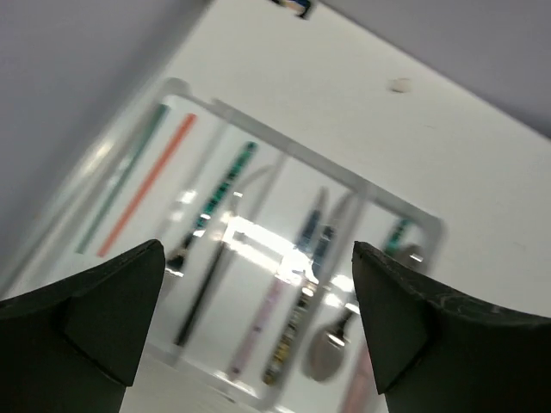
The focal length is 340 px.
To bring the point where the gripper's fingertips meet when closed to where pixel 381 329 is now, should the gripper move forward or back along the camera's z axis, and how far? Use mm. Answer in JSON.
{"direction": "back", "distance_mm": 42}

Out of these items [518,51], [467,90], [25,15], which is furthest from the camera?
[467,90]

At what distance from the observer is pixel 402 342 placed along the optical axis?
0.298 feet

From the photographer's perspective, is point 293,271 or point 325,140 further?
point 325,140

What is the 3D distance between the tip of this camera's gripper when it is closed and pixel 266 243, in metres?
0.238

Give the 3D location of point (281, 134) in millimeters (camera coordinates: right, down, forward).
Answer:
(15, -90, 406)

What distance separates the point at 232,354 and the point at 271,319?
55 mm

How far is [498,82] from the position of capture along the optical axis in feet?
1.460

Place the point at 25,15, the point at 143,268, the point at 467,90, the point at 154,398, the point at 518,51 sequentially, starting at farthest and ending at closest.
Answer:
the point at 467,90 → the point at 518,51 → the point at 154,398 → the point at 25,15 → the point at 143,268

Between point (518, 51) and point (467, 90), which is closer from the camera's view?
point (518, 51)

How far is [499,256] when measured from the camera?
1.464 feet

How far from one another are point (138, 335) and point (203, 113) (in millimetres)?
322

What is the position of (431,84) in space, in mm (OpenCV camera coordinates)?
(232, -178, 477)

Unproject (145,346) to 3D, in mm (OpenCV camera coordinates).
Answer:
(-126, 140, 344)

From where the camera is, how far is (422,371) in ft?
0.259

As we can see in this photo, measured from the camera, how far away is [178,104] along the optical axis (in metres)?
0.397

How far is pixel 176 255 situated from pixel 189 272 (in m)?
0.024

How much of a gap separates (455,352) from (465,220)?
1.454 ft

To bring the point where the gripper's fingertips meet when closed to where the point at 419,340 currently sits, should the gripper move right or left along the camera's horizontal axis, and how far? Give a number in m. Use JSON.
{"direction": "right", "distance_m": 0.041}

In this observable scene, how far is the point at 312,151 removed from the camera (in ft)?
1.328

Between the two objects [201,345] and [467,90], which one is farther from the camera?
[467,90]

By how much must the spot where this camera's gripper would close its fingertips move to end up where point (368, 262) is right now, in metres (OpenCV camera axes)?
(0.041, 0.002, -0.028)

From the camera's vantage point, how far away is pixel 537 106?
1.483 feet

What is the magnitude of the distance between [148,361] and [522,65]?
0.553m

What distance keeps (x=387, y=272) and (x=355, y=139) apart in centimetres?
36.0

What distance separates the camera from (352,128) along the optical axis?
1.442 feet

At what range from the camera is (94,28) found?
0.337 m
